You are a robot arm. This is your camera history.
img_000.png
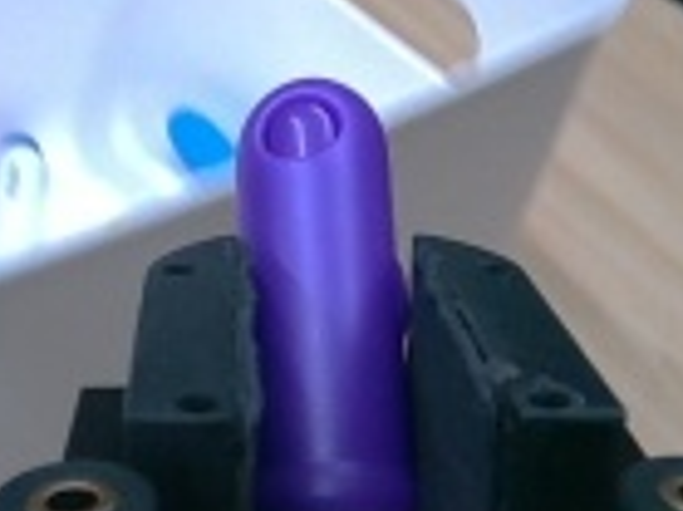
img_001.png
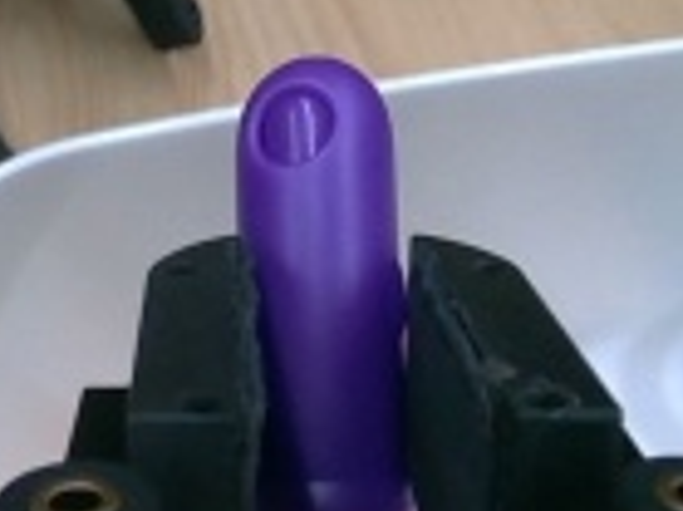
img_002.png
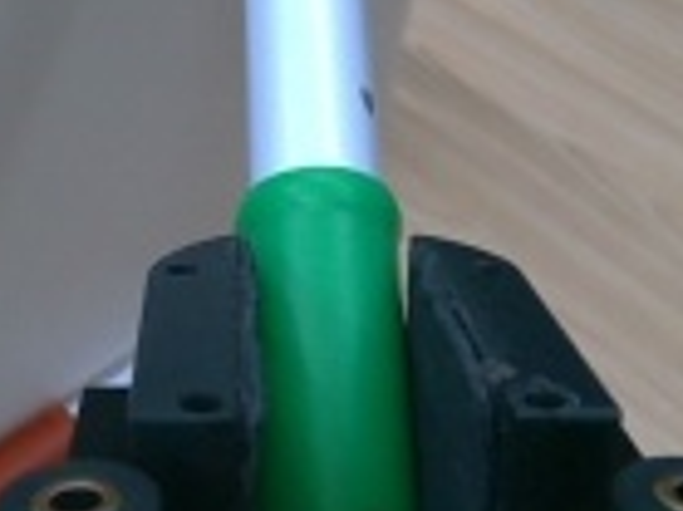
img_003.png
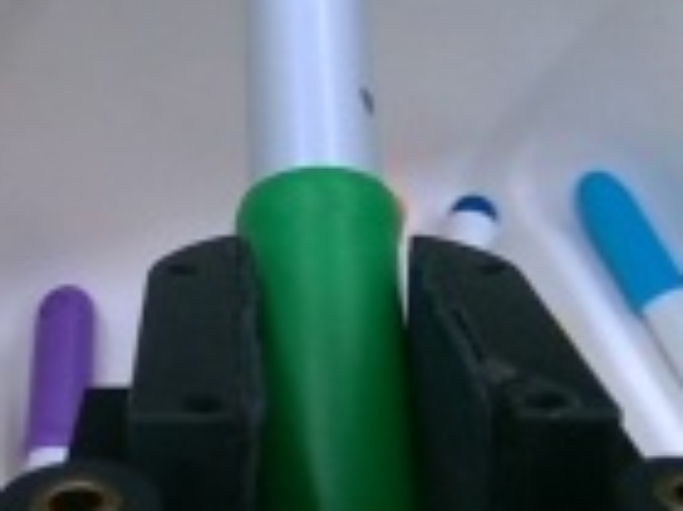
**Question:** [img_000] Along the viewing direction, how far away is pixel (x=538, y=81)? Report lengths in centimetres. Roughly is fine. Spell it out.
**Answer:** twenty-two centimetres

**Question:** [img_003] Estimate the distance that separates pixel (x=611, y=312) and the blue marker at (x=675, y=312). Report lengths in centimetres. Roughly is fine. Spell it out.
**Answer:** two centimetres

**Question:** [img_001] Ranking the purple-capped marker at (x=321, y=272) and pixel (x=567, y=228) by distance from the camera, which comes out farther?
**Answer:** pixel (x=567, y=228)

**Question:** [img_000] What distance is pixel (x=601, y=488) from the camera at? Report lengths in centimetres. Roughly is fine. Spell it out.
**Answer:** seven centimetres

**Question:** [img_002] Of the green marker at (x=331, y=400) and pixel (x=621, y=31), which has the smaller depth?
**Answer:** the green marker at (x=331, y=400)

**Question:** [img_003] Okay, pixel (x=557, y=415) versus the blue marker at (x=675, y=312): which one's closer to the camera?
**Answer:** pixel (x=557, y=415)

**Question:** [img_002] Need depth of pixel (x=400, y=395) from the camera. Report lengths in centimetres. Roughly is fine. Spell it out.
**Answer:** nine centimetres

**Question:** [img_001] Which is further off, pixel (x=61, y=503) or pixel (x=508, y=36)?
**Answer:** pixel (x=508, y=36)

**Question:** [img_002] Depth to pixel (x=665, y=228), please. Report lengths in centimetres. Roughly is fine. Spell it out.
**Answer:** thirty-seven centimetres

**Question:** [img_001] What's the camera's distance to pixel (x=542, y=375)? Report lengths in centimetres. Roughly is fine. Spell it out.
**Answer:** eight centimetres

